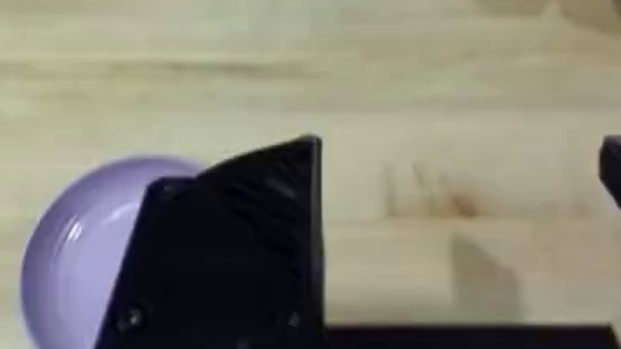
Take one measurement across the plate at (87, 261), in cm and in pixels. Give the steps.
Actual size ≈ 15.5 cm
Opposite edges: (38, 347), (141, 156)
Size in pixels = √((141 − 38)² + (347 − 156)²) = 217 px
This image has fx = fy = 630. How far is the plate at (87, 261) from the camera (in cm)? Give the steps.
Depth = focal length × actual size ÷ size in pixels = 630 × 15.5 ÷ 217 = 45.0 cm
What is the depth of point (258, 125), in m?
0.534
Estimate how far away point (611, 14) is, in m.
0.576
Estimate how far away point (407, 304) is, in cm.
48.0
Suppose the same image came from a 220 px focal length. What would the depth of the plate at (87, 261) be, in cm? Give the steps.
Depth = focal length × actual size ÷ size in pixels = 220 × 15.5 ÷ 217 = 15.7 cm
